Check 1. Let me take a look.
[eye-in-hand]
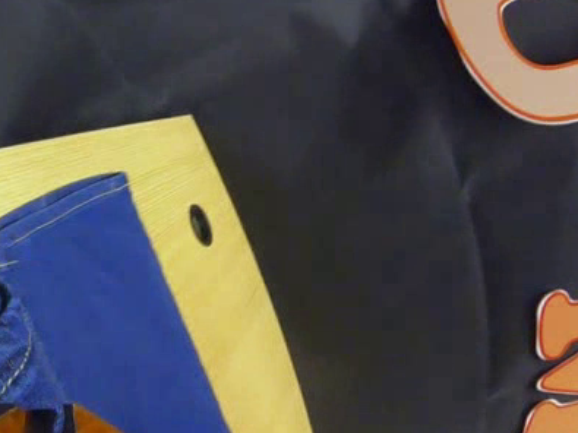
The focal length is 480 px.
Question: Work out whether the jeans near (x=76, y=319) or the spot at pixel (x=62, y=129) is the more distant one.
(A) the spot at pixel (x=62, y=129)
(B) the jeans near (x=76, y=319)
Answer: A

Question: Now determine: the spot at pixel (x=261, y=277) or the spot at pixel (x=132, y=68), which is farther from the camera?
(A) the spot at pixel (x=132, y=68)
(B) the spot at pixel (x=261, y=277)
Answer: B

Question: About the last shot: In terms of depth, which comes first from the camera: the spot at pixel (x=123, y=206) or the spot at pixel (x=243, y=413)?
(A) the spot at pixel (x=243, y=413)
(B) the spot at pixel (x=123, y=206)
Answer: B

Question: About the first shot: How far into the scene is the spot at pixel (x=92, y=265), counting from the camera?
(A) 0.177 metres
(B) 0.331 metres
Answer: B

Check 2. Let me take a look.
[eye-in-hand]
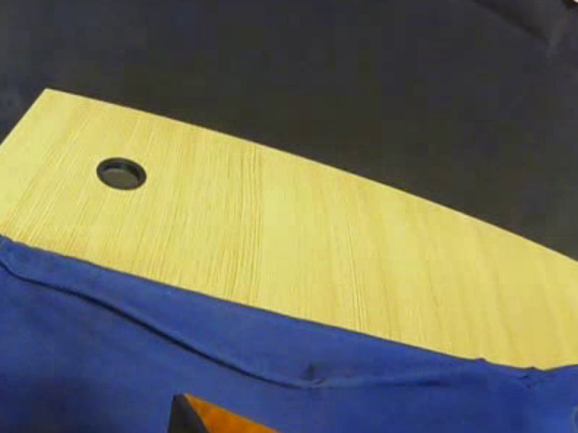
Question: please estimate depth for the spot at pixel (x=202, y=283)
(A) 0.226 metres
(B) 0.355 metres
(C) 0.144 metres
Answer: B

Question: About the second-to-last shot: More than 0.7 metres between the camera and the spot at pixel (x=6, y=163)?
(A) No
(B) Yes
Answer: A

